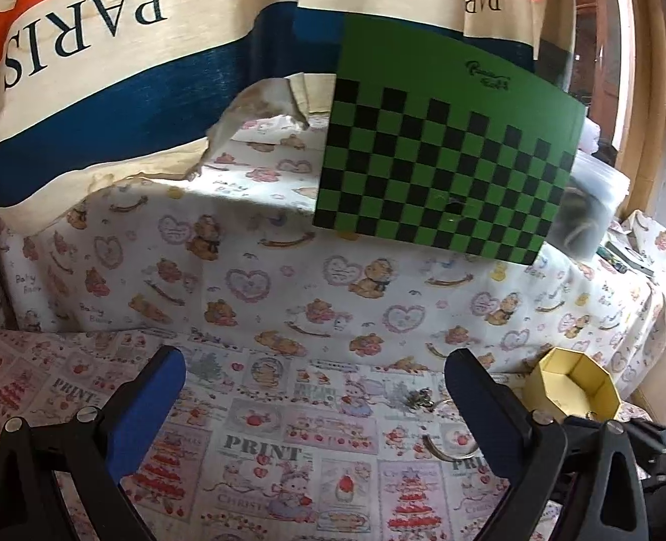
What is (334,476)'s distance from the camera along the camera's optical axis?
177 millimetres

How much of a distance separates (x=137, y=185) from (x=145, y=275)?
3.05 inches

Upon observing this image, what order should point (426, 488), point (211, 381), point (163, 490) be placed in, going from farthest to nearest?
point (211, 381), point (426, 488), point (163, 490)

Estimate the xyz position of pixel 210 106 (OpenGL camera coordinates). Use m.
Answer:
(-0.084, 0.115, -0.182)

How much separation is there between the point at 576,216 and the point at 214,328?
35.8cm

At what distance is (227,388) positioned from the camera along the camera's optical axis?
0.735ft

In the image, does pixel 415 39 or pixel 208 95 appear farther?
pixel 208 95

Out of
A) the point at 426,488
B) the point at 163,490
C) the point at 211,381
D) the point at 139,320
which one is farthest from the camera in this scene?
the point at 139,320

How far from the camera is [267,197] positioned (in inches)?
8.37

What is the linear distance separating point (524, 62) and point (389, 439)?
34.2cm

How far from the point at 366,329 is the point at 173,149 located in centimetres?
20.8

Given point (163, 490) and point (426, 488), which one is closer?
point (163, 490)

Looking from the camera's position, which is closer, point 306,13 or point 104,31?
point 104,31

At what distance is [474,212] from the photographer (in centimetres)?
18.0

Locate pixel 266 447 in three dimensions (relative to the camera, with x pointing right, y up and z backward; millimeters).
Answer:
(-44, -123, -186)

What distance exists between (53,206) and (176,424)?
19.9 cm

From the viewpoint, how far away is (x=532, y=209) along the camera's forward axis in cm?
17.7

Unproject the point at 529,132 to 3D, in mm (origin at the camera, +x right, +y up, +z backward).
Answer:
(123, 83, -148)

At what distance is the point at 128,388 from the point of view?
0.07 metres

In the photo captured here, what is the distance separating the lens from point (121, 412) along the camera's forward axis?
0.205 feet

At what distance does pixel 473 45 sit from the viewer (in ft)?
0.75

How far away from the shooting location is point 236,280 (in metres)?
0.23

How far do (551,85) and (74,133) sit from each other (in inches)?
12.01
